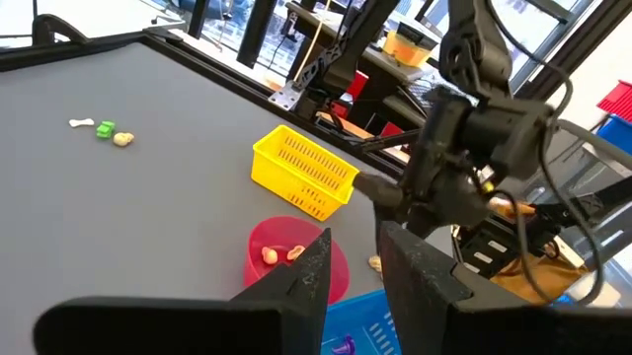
Give the depth of point (x=165, y=70) relative to the camera. Give it in millimeters.
approximately 606 mm
What distance is point (x=601, y=91) from the camera at? Give it in millimeters.
approximately 2599 mm
Give the depth of point (x=547, y=225) relative to the camera. Give it in millimeters.
approximately 718 mm
Depth estimate for point (x=189, y=18), please. Give it in millimeters.
approximately 2555 mm
In this picture, how far from the camera is point (x=351, y=172)? Give it in millimeters.
approximately 530 mm
Please estimate how far point (x=393, y=195) lies from point (x=547, y=225). Give it in millimeters.
approximately 582 mm
